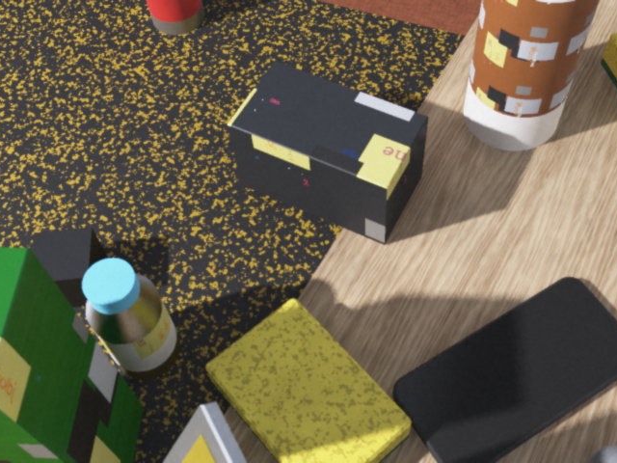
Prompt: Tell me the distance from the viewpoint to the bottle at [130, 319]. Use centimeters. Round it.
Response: Roughly 46 cm.

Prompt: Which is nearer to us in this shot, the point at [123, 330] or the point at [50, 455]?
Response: It looks like the point at [50, 455] is nearer.

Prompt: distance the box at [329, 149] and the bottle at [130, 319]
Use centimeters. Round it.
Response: Estimated: 17 cm.

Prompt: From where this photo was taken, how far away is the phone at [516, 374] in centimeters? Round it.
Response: It's 50 cm away.

